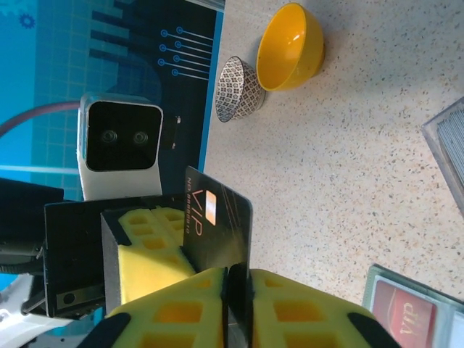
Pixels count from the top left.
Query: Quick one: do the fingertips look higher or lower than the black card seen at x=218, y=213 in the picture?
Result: lower
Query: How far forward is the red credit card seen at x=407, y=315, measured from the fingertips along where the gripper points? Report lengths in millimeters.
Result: 107 mm
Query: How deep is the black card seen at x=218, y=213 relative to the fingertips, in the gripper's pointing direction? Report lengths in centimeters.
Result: 1.1 cm
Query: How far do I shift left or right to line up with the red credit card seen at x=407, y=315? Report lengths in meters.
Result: right: 0.157 m
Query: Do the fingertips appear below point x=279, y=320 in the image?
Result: no
